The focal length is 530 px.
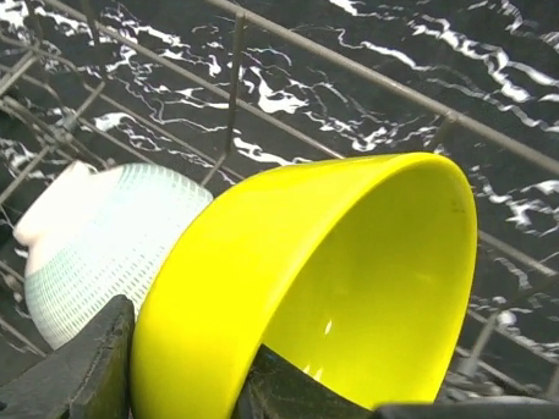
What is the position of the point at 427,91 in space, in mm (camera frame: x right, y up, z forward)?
(118, 96, 472)

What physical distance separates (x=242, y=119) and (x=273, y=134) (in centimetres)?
2.8

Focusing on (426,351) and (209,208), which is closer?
(209,208)

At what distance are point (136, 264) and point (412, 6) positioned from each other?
404 mm

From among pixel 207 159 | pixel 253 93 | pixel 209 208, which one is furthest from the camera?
pixel 253 93

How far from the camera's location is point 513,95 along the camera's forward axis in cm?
48.0

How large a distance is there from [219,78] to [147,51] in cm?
6.4

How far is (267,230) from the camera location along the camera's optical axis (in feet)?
0.340

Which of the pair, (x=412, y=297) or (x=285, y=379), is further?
(x=412, y=297)

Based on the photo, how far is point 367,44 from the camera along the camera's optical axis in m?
0.488

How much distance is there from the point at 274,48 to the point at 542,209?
24.6 cm

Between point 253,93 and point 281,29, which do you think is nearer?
point 281,29

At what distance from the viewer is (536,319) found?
391 mm

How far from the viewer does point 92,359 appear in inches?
3.58

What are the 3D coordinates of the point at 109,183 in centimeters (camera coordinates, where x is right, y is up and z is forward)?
(-7.7, 1.2, 23.1)

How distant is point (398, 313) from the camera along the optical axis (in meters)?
0.178

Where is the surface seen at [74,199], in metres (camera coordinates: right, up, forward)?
(-0.090, 0.005, 0.222)

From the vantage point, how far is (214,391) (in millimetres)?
89

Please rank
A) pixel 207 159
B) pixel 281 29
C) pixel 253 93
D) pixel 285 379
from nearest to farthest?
pixel 285 379
pixel 281 29
pixel 207 159
pixel 253 93

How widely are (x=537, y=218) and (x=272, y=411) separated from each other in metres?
0.403

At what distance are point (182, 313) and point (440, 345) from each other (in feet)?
0.336

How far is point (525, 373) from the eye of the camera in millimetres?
372

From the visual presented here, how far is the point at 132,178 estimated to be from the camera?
0.235m
